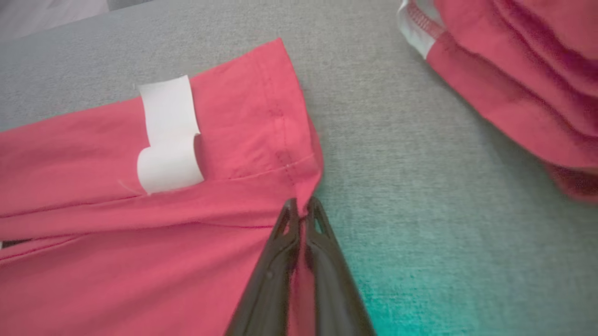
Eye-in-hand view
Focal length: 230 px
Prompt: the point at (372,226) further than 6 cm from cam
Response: Yep.

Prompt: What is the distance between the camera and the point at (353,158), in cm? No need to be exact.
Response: 11 cm.

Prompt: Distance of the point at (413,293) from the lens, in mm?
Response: 91 mm.

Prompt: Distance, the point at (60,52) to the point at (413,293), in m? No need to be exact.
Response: 0.32 m.

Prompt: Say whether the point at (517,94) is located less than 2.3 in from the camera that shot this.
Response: Nope.

